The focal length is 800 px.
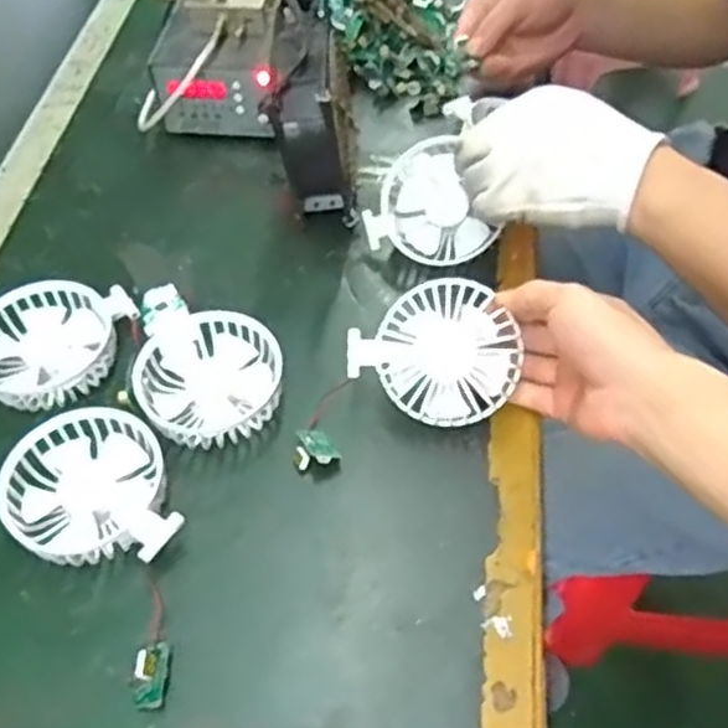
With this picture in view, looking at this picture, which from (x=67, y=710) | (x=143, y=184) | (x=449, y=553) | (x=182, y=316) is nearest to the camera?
(x=67, y=710)

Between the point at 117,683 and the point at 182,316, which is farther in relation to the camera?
the point at 182,316

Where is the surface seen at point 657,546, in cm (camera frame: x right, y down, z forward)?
(24.0, 14.9, 65.7)

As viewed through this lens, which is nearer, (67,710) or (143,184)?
(67,710)

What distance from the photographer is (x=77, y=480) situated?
0.462 meters

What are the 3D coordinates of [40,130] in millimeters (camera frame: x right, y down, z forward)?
(-285, -205, 701)

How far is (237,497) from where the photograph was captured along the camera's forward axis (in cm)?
46.9

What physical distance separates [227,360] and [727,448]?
0.966 feet

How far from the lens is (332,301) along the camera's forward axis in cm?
56.9

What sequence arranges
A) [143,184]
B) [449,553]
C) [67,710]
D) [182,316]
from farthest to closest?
[143,184], [182,316], [449,553], [67,710]

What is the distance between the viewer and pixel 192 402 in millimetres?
497

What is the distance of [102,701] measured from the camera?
1.325 ft

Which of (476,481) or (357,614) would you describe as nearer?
(357,614)

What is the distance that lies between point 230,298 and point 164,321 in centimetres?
6.4

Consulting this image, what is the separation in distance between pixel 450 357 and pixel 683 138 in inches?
19.06

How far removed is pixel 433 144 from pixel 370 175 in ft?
0.254

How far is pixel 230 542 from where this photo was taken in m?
0.449

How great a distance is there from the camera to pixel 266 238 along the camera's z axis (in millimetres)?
603

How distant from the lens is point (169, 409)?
1.614 ft

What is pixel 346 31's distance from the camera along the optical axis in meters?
0.708

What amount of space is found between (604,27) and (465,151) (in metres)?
0.263

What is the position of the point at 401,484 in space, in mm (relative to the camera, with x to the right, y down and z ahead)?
(22, 71, 474)
